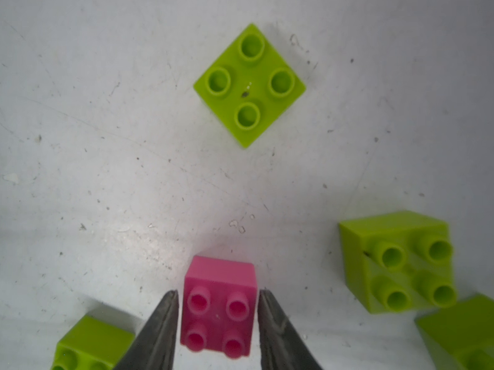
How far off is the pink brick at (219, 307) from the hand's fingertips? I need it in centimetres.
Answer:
0.8 centimetres
